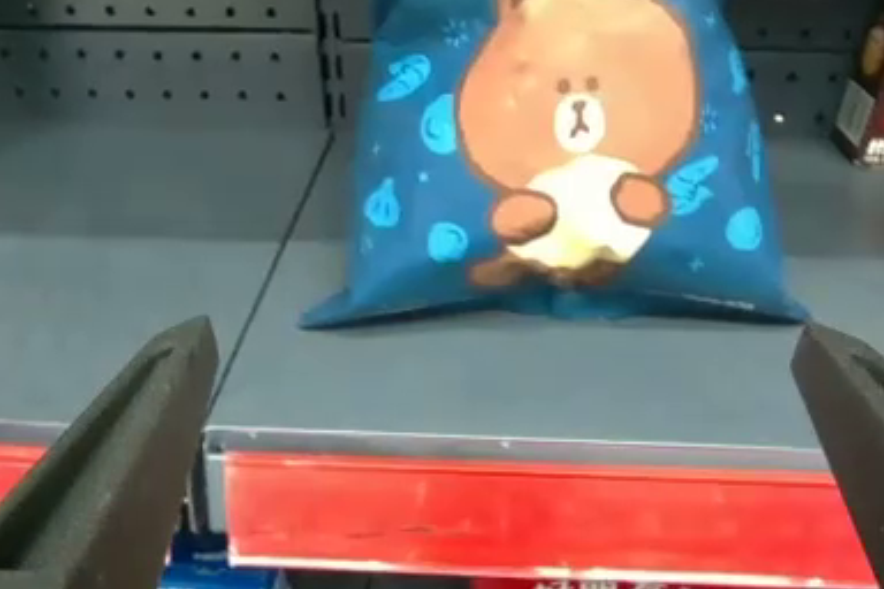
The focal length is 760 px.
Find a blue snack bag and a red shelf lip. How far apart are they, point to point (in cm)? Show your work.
Blue snack bag: at (565, 194), depth ≈ 24.1 cm
Red shelf lip: at (498, 518), depth ≈ 25.3 cm
Offset across the image ≈ 10.8 cm
Depth offset = 25.3 − 24.1 = 1.2 cm
Straight-line distance = √(offset across the image² + depth offset²) = √(10.8² + 1.2²) = 10.9 cm
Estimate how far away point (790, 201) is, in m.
0.39
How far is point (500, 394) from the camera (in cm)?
26.1
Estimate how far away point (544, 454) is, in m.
0.25
